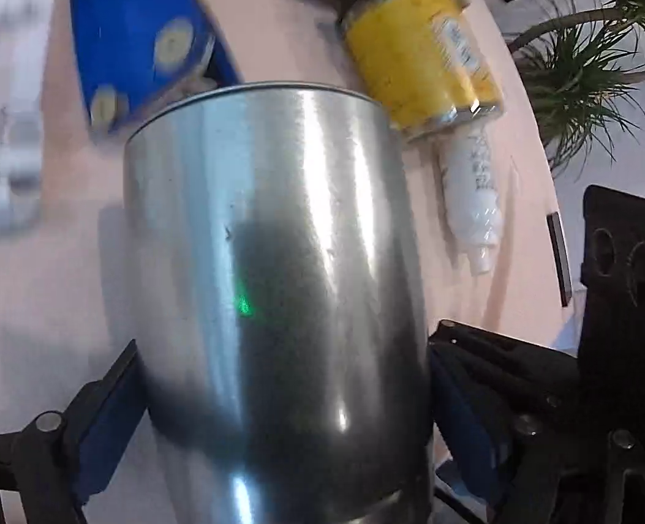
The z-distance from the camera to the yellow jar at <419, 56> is 0.181 metres.
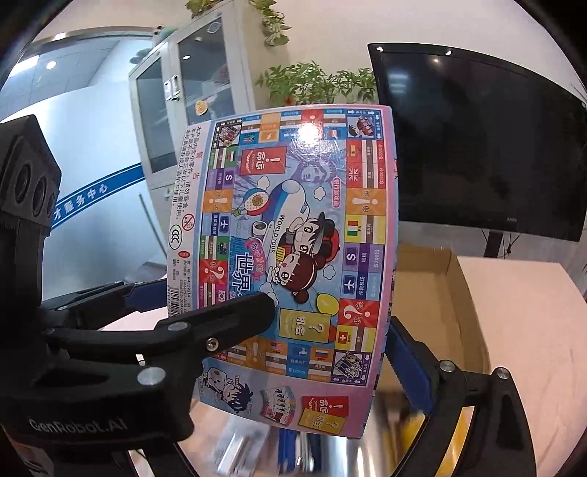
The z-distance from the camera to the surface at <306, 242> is 0.102 metres.
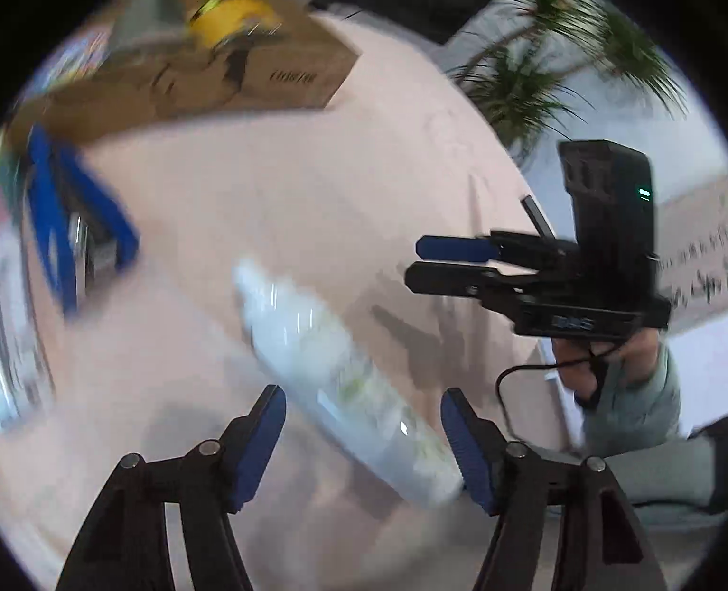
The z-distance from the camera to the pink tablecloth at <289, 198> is 0.206 metres.
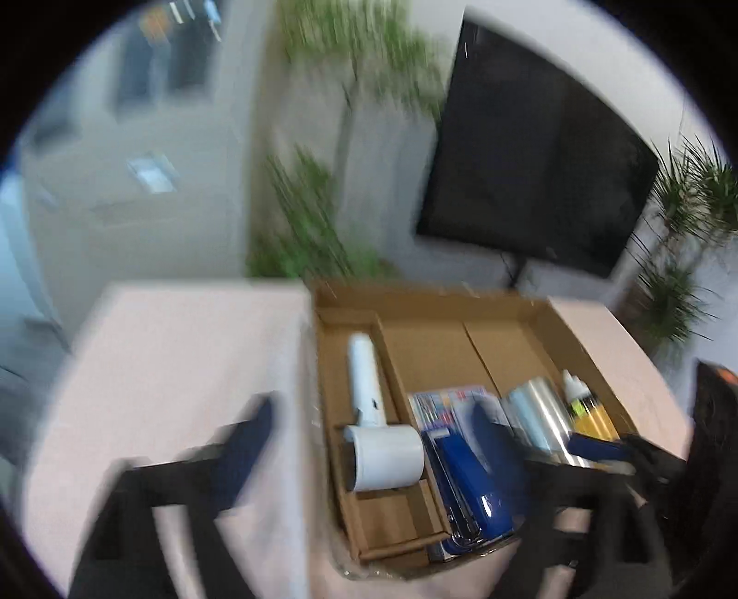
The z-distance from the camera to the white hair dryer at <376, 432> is 0.222 metres.
